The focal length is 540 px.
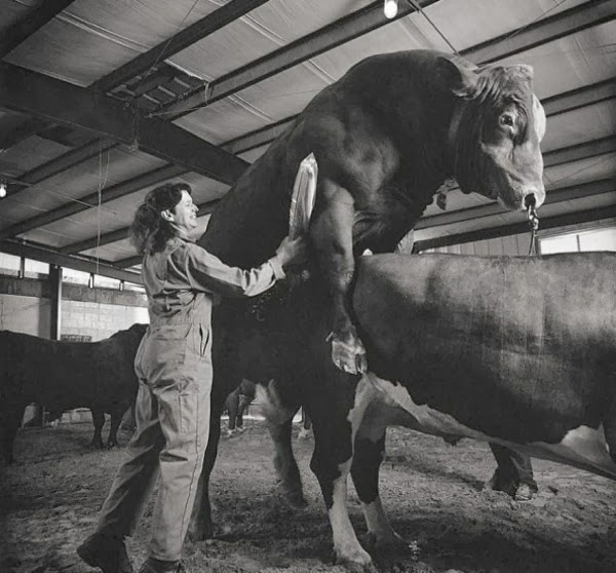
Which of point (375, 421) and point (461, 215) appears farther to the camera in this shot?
point (461, 215)

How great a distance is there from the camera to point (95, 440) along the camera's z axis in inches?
298

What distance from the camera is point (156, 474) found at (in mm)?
2615

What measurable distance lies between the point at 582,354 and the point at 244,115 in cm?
482

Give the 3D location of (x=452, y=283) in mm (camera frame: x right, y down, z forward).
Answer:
(616, -11, 2291)

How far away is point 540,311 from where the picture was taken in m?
2.08

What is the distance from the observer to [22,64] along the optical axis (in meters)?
4.92

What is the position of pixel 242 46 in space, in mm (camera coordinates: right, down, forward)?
(-571, -2099, 4695)

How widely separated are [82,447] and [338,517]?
608 centimetres

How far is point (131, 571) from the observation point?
247 cm

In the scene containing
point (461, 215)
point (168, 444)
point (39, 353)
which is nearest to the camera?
point (168, 444)

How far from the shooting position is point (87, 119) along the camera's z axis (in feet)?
17.4

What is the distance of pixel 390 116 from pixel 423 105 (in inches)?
6.5

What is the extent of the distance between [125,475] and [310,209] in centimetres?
153

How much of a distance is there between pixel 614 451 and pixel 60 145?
22.5 feet

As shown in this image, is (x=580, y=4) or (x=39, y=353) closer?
(x=580, y=4)

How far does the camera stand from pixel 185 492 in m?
2.27

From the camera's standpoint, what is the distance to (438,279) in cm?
233

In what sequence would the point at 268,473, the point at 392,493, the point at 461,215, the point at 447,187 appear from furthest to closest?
1. the point at 461,215
2. the point at 268,473
3. the point at 392,493
4. the point at 447,187

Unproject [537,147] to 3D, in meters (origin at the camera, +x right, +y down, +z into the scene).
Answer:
(0.99, -0.60, 2.31)

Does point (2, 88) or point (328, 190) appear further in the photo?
point (2, 88)

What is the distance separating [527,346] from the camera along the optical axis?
2.09m

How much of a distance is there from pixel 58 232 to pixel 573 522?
9915 mm
